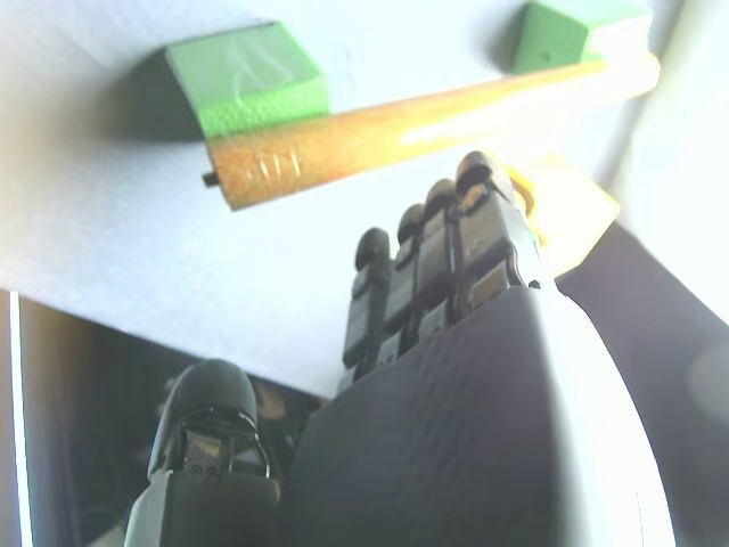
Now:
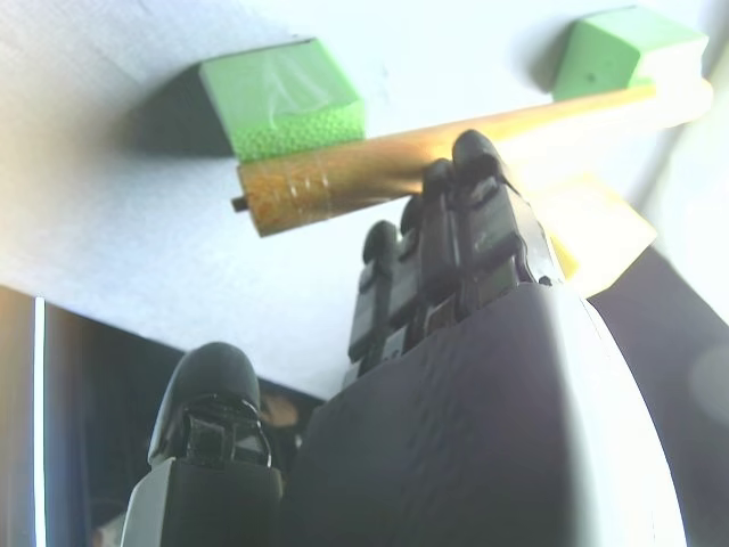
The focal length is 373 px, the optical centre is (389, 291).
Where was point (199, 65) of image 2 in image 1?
[165, 49]
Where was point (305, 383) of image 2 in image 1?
[290, 376]
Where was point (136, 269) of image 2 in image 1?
[111, 259]
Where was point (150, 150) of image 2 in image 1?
[121, 137]
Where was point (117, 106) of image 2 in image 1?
[86, 92]
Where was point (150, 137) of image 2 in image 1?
[120, 123]
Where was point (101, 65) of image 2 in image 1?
[69, 51]
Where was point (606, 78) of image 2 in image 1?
[560, 55]
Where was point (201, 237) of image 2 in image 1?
[175, 225]
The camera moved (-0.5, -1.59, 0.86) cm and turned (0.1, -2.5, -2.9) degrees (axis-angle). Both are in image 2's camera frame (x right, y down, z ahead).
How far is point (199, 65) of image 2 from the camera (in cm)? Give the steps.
Match in image 1: (165, 49)
Lens distortion: small
Corrected for the turn = (165, 49) rotated by (-0.1, 2.5, 2.9) degrees = (199, 45)
Shift in y = 45 - 65 = -20 px
Pixels from centre = 45 - 291 = -246 px
Depth = (focal length * move down - pixels from centre * move ahead) / shift = (373 * (-1.59) - (-246) * 0.86) / (-20) = (-593.07 - (-211.56)) / (-20) = -381.51 / (-20) = 19.1 cm
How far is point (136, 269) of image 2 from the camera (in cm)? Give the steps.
Match in image 1: (111, 259)
Lens distortion: small
Corrected for the turn = (111, 259) rotated by (-0.1, 2.5, 2.9) degrees = (137, 247)
Shift in y = 247 - 269 = -22 px
Pixels from centre = 247 - 291 = -44 px
Depth = (focal length * move down - pixels from centre * move ahead) / shift = (373 * (-1.59) - (-44) * 0.86) / (-22) = (-593.07 - (-37.84)) / (-22) = -555.23 / (-22) = 25.2 cm
